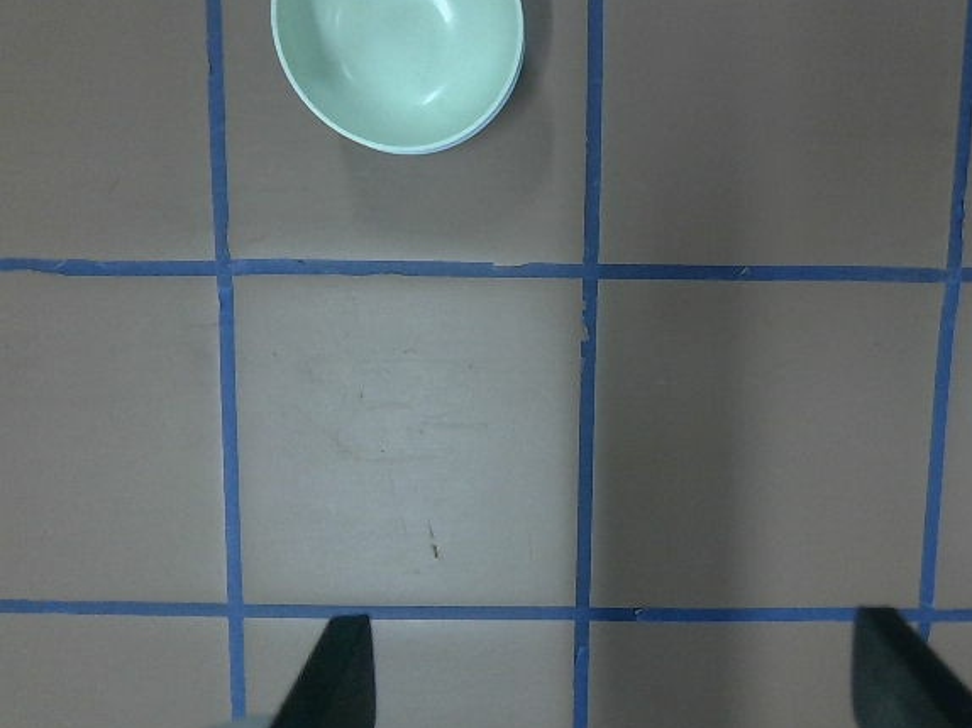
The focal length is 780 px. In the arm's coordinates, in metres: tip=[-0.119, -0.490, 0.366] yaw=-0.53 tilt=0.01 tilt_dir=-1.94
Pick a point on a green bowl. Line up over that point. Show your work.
Green bowl: pixel (397, 31)
Going straight down, the gripper lands at: (564, 369)
Error right in the image ~ -0.104 m
Error up in the image ~ 0.216 m
Image right, in the arm's axes = (cos(yaw), sin(yaw)) = (cos(-0.53), sin(-0.53)) = (0.863, -0.506)
Image up, in the arm's axes = (-sin(yaw), cos(yaw)) = (0.506, 0.863)
Move = error right * image right + error up * image up = -0.104 * (0.863, -0.506) + 0.216 * (0.506, 0.863) = (0.020, 0.239) m
Target = tip + move = (-0.119, -0.490) + (0.020, 0.239) = (-0.099, -0.251) m
Length of the move = sqrt(0.020**2 + 0.239**2) = 0.240 m
Lined up to begin with (within 0.02 m)? 0.240 >= 0.02, so no
